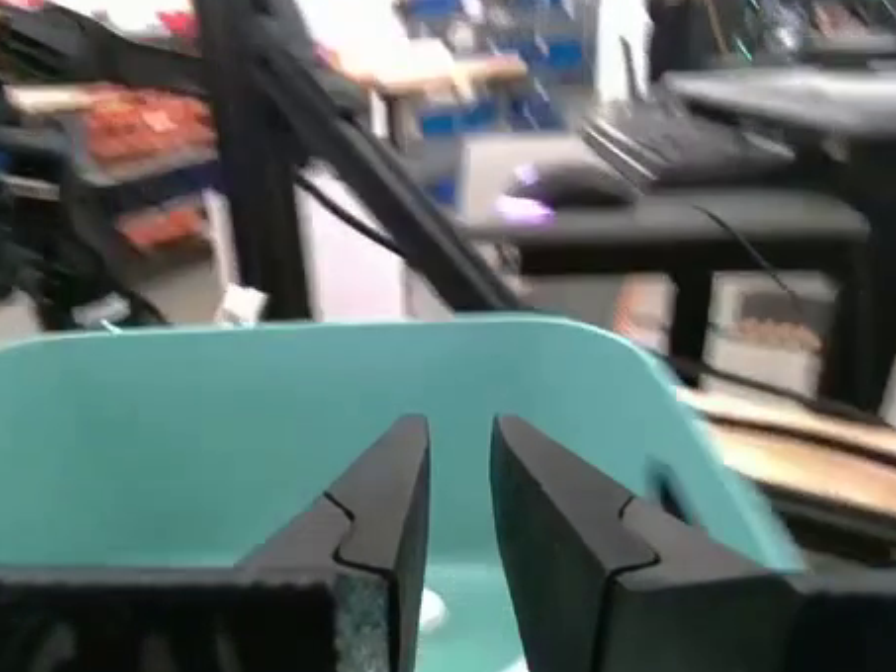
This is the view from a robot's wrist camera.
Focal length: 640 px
Distance from the jaw tips to the teal bin located at (135, 447) along the approach axis in meters? Reply in plain English.
Answer: Counting only the direction the gripper points, the teal bin located at (135, 447) is ahead of the jaw tips by 0.145m.
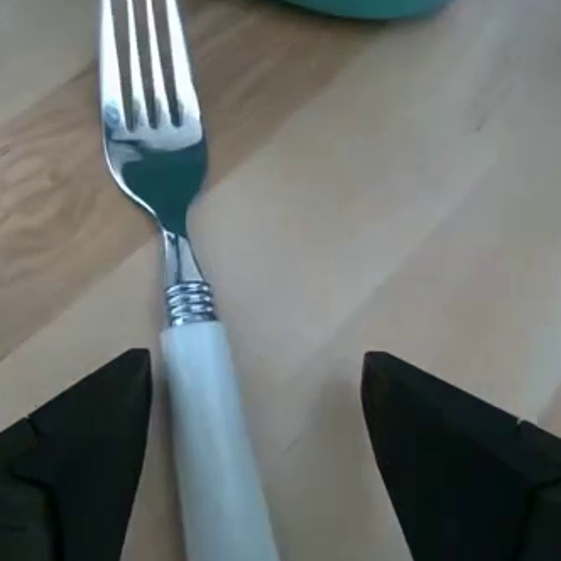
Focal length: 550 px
Distance from the jaw tips to the white-handled fork located at (156, 141) along the approach axis in meters? Reply in plain English.
Answer: Counting only the direction the gripper points, the white-handled fork located at (156, 141) is ahead of the jaw tips by 0.034m.
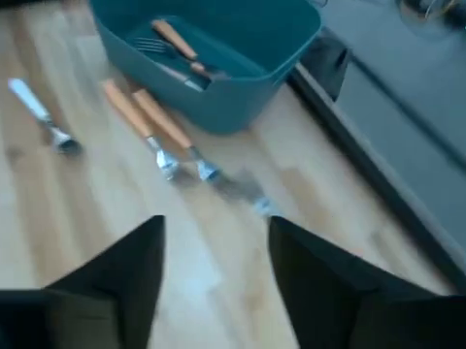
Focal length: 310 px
Distance from the jaw tips to the white handle located at (19, 87) along the approach axis in meters? Reply in plain English.
Answer: Counting only the direction the gripper points, the white handle located at (19, 87) is ahead of the jaw tips by 0.339m.
